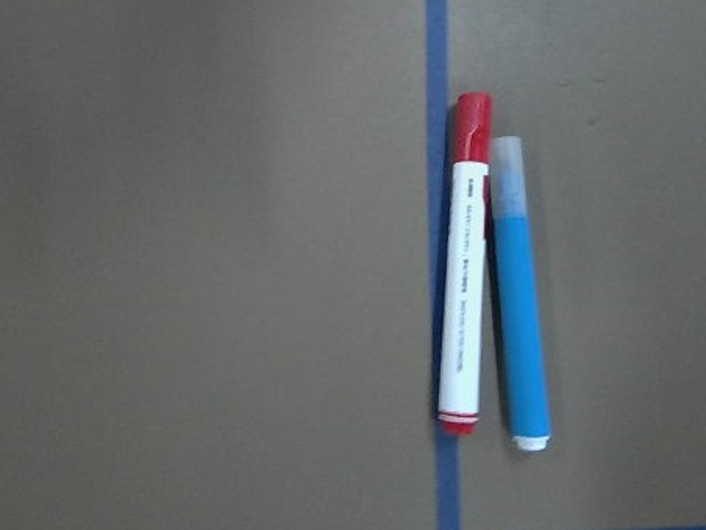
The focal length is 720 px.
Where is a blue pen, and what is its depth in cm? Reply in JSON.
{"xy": [514, 257], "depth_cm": 30.7}
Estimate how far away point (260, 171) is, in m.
0.30
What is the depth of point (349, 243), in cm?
30.6
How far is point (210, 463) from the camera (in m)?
0.28
